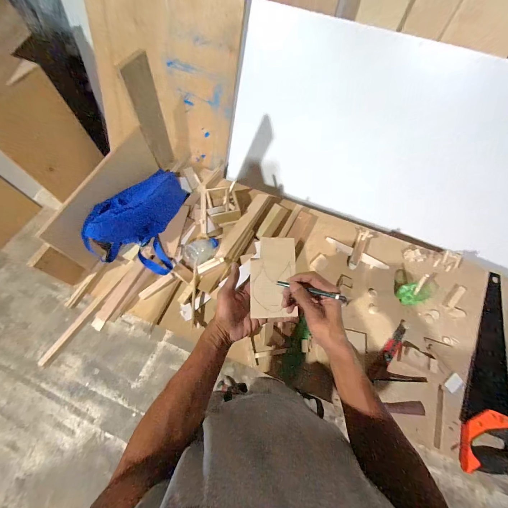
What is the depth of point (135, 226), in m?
0.617
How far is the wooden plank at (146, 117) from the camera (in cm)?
74.1
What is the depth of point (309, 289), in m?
0.384
